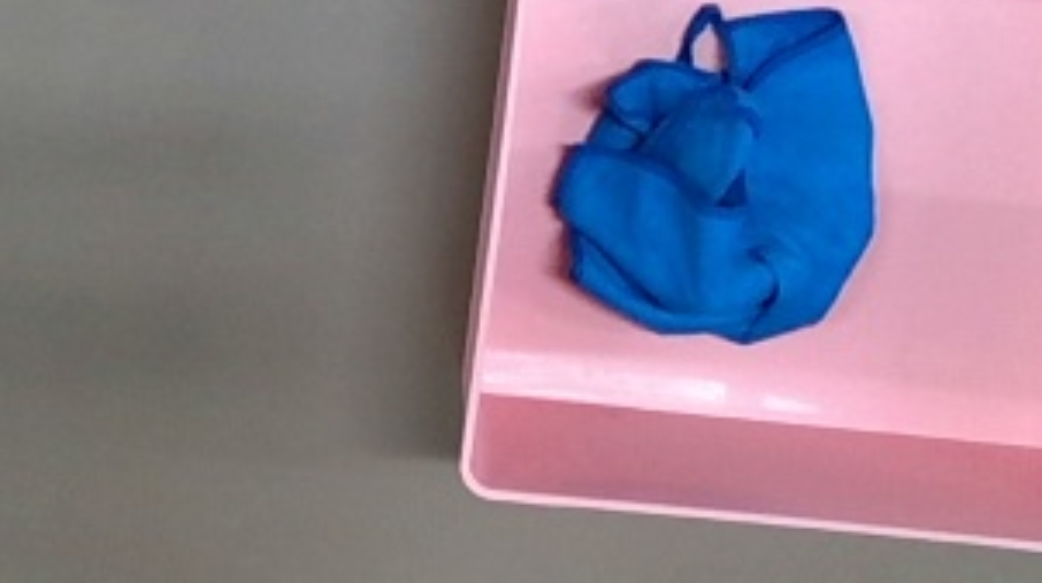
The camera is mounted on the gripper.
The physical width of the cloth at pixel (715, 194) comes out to 14.0cm.
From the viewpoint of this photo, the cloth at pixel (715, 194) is 57.5cm away.
